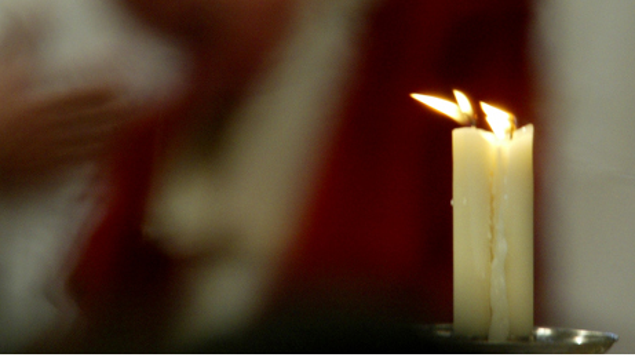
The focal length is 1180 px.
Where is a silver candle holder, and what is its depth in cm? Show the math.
Pixel: (529, 343)
Edges: (430, 334), (616, 341)
Apparent size = √((616 − 430)² + (341 − 334)²) = 186 px
Real size ≈ 12.3 cm
Depth = focal length × real size / apparent size = 1180 × 12.3 / 186 = 78.0 cm
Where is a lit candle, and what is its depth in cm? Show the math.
Pixel: (489, 223)
Edges: (484, 105), (497, 339)
Apparent size = √((497 − 484)² + (339 − 105)²) = 234 px
Real size ≈ 16.1 cm
Depth = focal length × real size / apparent size = 1180 × 16.1 / 234 = 81.2 cm
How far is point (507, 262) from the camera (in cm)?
81.1
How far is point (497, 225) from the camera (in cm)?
81.4
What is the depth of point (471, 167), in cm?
81.2
